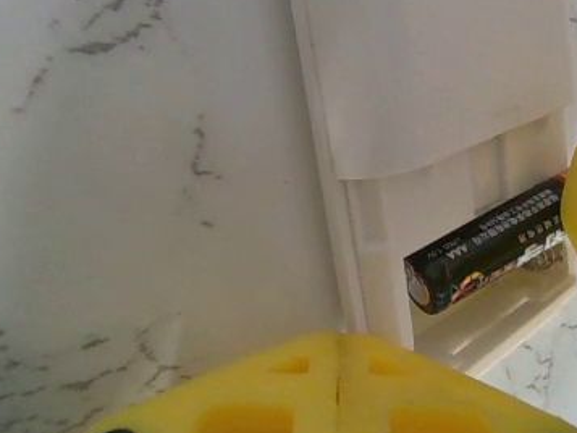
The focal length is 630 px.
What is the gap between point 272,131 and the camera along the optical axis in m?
0.088

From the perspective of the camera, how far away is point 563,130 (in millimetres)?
109

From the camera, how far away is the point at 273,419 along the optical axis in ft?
0.238

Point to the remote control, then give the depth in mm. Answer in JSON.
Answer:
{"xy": [433, 28], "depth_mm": 81}

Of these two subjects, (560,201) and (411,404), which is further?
(560,201)

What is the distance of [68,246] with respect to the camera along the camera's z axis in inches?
2.88

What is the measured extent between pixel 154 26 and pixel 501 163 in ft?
0.193

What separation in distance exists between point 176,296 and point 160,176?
1.5cm

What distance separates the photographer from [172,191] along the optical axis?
8.0 cm

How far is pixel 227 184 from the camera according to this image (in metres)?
0.085

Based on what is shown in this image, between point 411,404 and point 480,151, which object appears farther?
point 480,151

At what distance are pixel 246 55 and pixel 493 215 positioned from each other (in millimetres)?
47

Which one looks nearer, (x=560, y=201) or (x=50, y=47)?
(x=50, y=47)

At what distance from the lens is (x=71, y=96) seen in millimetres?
71

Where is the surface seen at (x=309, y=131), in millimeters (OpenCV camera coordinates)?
(3, -13, 92)

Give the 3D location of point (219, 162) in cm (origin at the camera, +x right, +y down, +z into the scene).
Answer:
(-0.9, -0.7, 8.4)

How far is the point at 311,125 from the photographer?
0.092m
